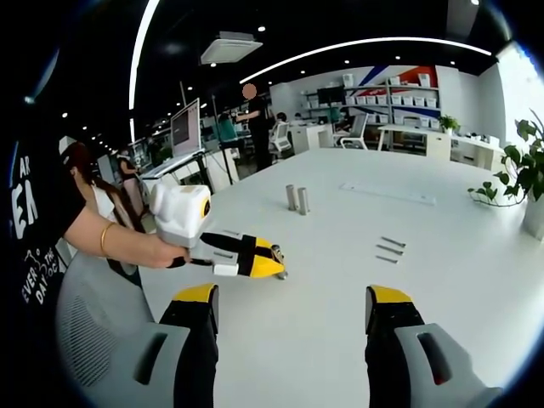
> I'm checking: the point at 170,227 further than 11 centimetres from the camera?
Yes
